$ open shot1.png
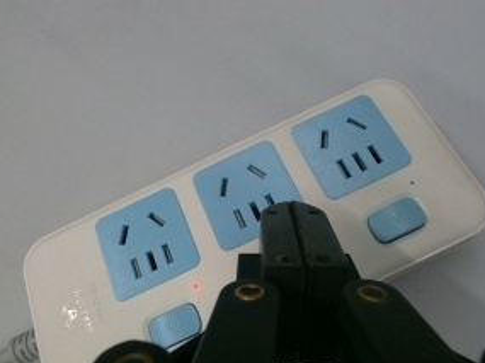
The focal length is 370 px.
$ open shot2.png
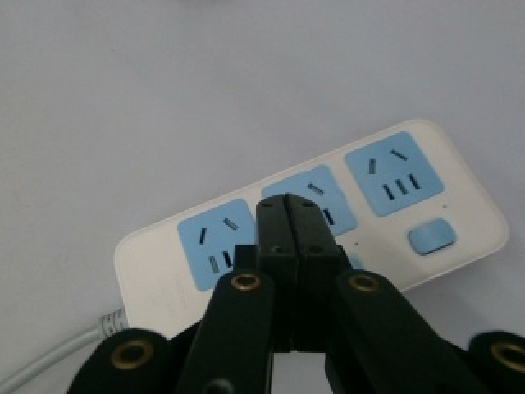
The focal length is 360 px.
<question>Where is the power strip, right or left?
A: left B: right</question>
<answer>B</answer>
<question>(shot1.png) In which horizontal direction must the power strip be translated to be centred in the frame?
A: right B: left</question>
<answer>A</answer>
